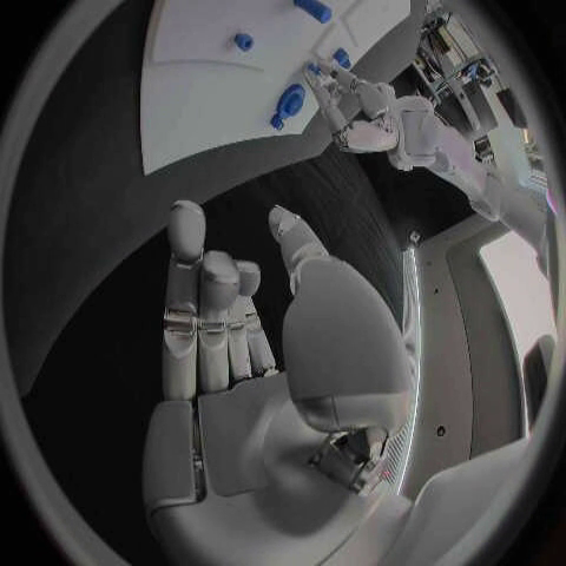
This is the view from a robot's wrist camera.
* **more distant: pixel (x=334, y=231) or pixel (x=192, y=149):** pixel (x=334, y=231)
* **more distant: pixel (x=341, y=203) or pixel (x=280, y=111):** pixel (x=341, y=203)
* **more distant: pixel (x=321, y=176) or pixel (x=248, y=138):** pixel (x=321, y=176)
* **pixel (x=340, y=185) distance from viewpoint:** 1.8 m
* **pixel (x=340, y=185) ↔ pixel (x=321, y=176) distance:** 0.3 m
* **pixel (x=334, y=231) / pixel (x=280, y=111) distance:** 1.4 m
